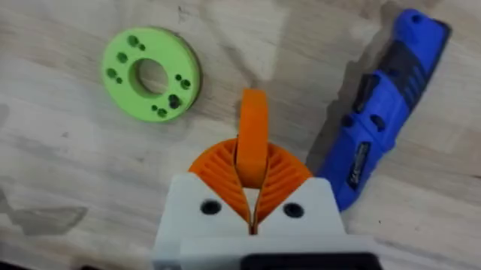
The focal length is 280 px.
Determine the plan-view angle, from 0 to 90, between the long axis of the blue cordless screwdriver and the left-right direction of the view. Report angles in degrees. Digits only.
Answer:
74
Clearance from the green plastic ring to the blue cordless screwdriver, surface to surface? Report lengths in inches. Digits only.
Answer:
5
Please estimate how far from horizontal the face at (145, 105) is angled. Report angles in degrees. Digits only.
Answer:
1
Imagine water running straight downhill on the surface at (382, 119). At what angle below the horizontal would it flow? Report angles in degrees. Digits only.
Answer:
12
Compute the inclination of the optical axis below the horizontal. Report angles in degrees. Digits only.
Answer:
65
